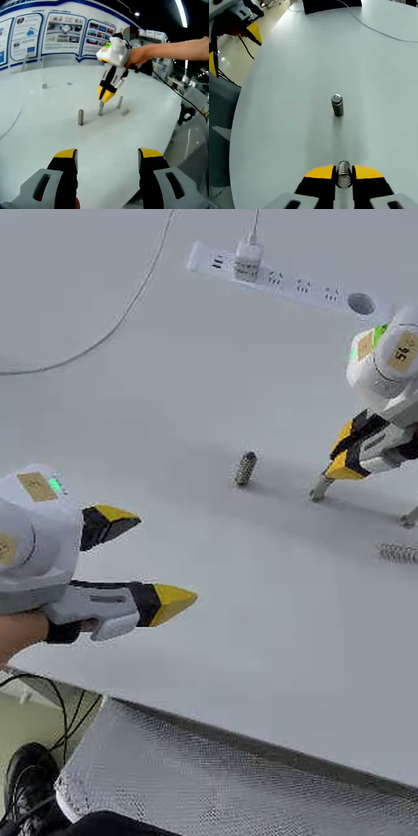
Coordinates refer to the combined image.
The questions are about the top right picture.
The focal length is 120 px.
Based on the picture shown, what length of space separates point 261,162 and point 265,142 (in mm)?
41

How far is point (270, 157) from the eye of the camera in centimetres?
20.5

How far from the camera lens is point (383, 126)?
17.6 centimetres

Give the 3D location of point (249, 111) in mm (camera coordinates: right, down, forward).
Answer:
(-151, 14, 258)

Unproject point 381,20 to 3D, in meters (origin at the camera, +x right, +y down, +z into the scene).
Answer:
(0.200, -0.283, 0.286)

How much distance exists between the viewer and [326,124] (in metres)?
0.20

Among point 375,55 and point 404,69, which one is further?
point 375,55

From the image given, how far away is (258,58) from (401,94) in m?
0.39

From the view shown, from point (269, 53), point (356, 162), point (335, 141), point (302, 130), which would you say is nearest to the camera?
point (356, 162)

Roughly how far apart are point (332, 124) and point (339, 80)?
0.09 m

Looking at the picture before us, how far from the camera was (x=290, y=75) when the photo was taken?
0.26m

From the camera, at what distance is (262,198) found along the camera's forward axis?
7.04 inches

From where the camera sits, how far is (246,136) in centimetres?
23.6

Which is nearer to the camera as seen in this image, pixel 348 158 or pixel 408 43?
pixel 348 158

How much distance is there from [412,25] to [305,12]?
15.73 inches

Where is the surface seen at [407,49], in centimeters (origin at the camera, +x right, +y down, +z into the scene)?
(23.0, -15.0, 22.2)

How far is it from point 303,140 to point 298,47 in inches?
9.09

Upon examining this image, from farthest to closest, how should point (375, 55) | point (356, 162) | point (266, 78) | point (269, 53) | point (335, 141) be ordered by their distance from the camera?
point (269, 53)
point (266, 78)
point (375, 55)
point (335, 141)
point (356, 162)

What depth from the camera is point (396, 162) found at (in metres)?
0.15

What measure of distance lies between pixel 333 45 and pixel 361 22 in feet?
0.47

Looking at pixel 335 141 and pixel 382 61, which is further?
pixel 382 61

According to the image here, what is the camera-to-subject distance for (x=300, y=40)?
30.8 centimetres

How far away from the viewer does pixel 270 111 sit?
0.791 ft
